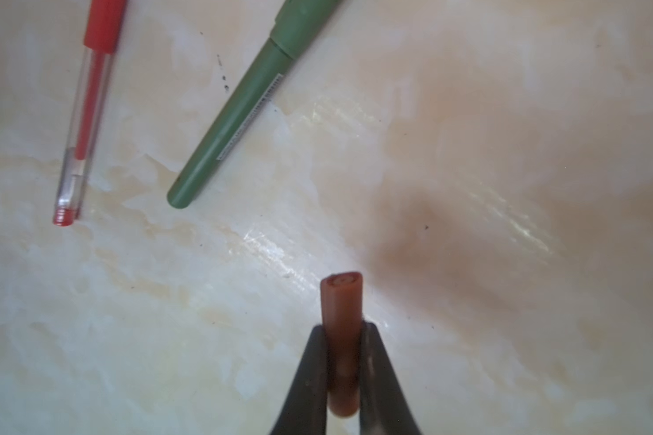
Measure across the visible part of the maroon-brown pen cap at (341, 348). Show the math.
True size ≈ 4.2 cm
Edge pixels: (341, 273), (341, 416)
Apparent size = 416 - 273 = 143 px
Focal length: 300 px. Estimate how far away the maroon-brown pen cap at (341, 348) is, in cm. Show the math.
Distance = focal length * true size / apparent size = 300 * 4.2 / 143 = 8.8 cm
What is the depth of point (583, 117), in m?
0.101
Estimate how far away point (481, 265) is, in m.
0.114
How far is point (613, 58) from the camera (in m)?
0.097
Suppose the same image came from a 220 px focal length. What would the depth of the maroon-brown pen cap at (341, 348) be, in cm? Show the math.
Distance = focal length * true size / apparent size = 220 * 4.2 / 143 = 6.5 cm
